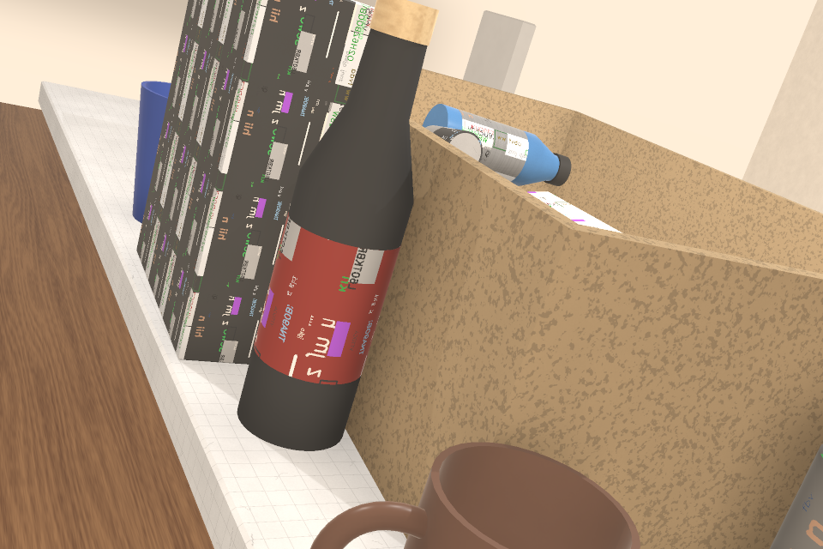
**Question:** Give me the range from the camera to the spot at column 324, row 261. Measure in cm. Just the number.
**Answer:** 41.5

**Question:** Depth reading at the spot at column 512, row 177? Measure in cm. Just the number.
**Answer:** 79.2

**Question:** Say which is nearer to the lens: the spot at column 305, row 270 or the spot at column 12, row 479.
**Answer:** spot at column 305, row 270

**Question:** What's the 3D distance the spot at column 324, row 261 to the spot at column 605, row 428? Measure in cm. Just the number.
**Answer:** 15.3

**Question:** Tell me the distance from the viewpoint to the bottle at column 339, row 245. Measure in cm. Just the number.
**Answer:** 41.2

